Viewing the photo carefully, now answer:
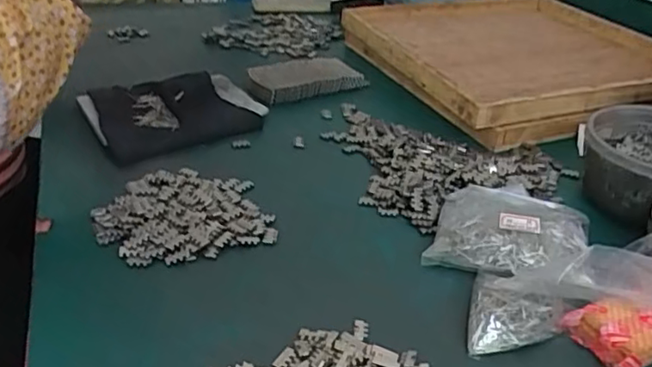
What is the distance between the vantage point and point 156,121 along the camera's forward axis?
0.742 m

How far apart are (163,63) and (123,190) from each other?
0.480m

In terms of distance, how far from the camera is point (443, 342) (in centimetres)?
45.2

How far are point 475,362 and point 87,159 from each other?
0.480 m

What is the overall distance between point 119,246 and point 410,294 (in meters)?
0.255

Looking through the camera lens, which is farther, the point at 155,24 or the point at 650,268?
the point at 155,24

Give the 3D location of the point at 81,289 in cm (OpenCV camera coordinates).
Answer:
(-19.9, 8.6, 49.7)

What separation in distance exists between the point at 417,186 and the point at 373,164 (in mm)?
86

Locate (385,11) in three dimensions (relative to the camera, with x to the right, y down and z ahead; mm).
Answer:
(112, -322, 1146)

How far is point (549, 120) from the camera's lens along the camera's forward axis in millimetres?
758

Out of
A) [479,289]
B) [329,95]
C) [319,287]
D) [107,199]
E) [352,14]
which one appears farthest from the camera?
[352,14]

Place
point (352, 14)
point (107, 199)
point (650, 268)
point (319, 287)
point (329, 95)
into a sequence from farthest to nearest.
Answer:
point (352, 14) > point (329, 95) > point (107, 199) > point (319, 287) > point (650, 268)

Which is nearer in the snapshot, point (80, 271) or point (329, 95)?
point (80, 271)

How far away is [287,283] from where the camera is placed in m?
0.532

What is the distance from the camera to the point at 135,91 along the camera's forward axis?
0.803m

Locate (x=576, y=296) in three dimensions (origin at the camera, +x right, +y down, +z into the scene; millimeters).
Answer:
(194, 87, 473)

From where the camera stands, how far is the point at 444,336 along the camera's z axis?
1.510ft

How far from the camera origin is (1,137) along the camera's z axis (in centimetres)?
51.2

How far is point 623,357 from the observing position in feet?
1.399

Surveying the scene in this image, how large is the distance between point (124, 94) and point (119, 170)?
0.167m

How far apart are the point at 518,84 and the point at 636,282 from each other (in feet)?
1.541

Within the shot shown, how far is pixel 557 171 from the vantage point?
685 millimetres
